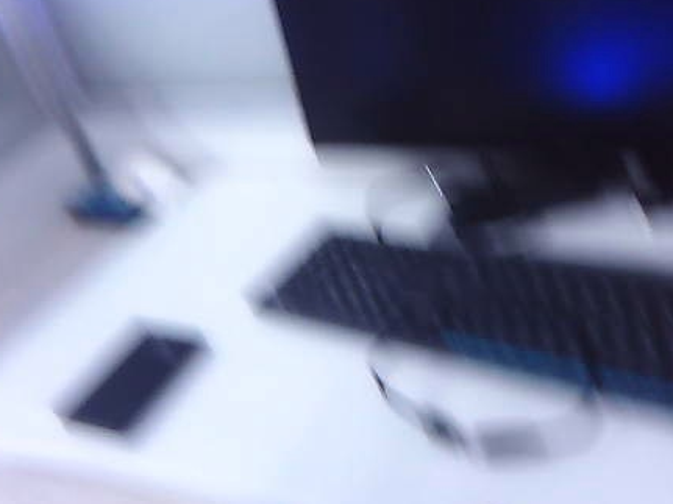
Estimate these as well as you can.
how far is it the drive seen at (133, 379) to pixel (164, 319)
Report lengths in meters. My estimate is 0.091 meters.
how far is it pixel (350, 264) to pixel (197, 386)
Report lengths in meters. My estimate is 0.182 meters.
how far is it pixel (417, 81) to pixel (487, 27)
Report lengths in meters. My estimate is 0.086 meters.
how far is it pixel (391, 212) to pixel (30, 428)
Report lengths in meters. My estimate is 0.412 meters.
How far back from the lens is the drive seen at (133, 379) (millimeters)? Around 633 millimeters.
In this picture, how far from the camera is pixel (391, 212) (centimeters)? 77.9 centimeters or so.
